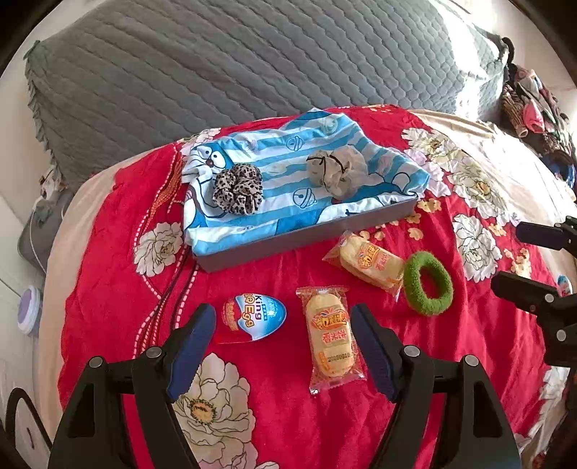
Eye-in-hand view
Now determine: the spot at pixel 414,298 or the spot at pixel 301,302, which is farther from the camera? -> the spot at pixel 301,302
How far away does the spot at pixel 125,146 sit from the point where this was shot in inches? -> about 18.4 inches
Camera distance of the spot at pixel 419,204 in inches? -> about 11.4 inches
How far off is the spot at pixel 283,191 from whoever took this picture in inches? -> about 13.0 inches
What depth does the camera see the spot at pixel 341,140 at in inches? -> about 14.9 inches
